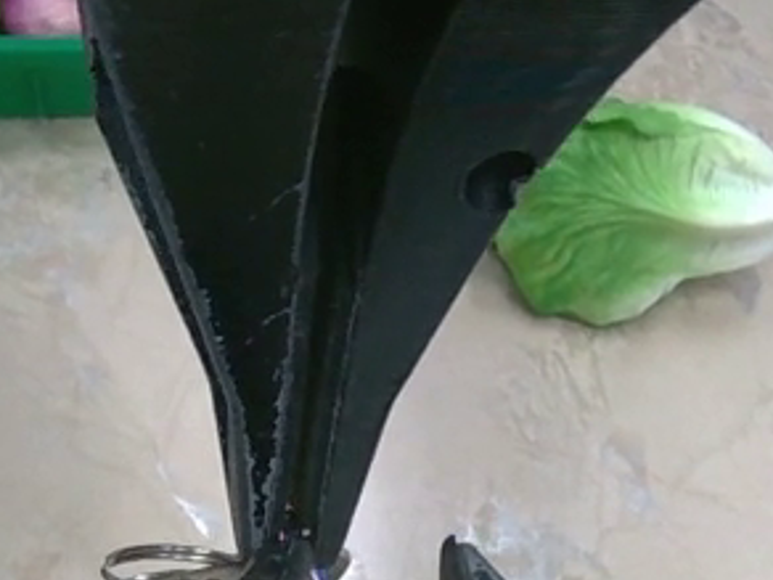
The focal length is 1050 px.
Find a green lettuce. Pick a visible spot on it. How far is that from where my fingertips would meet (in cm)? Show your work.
Where the fingertips would meet: pixel (371, 562), depth ≈ 14.9 cm
Green lettuce: pixel (652, 213), depth ≈ 55.2 cm
Ahead = object depth - fingertip depth = 55.2 - 14.9 = 40.3 cm
Right of the fingertips ≈ 14.5 cm
Down from the fingertips ≈ -13.6 cm
Total distance = sqrt(ahead^2 + right^2 + down^2) = sqrt(40.3^2 + 14.5^2 + (-13.6)^2) = 44.9 cm
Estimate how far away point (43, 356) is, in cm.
53.0
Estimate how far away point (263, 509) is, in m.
0.153
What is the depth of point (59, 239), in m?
0.568
